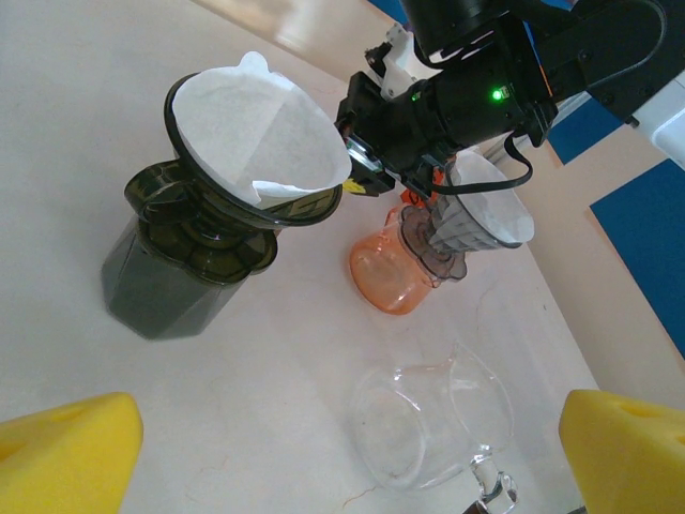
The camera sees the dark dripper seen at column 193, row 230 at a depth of 25.8 centimeters.
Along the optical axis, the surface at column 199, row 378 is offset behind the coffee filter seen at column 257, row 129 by 6.7 centimeters.
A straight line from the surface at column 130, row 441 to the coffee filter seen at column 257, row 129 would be 19.6 centimeters long.
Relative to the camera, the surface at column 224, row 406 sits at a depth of 31.7 centimeters.
